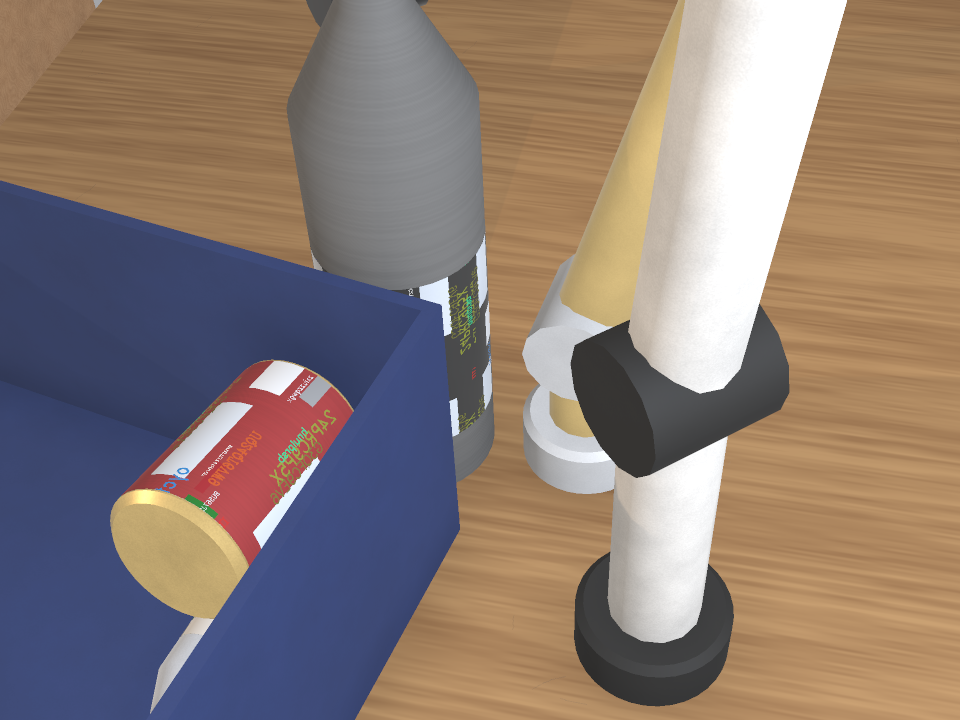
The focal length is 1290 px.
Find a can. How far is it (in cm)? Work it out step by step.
Location: (226, 485)
Edges: (146, 588), (296, 364)
Size in pixels = sqrt((296 - 146)^2 + (588 - 364)^2) = 270 px
True size: about 12.4 cm
Depth = focal length * true size / size in pixels = 1290 * 12.4 / 270 = 59.2 cm
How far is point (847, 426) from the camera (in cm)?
74.7
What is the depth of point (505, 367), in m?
0.79
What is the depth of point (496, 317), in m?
0.82
